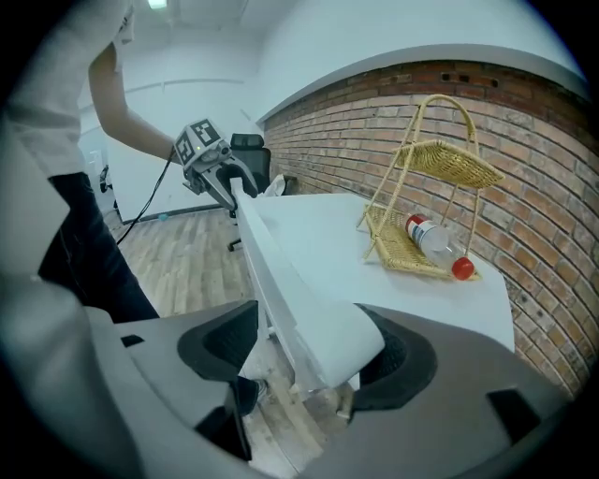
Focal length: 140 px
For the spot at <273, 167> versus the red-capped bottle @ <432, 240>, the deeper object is the spot at <273, 167>.
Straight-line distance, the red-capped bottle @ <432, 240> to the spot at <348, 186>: 663 mm.
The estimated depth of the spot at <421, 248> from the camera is 231 mm.
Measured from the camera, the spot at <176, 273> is 1018 mm away.
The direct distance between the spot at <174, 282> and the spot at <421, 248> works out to 1536 mm.
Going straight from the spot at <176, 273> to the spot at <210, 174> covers 1301 mm.
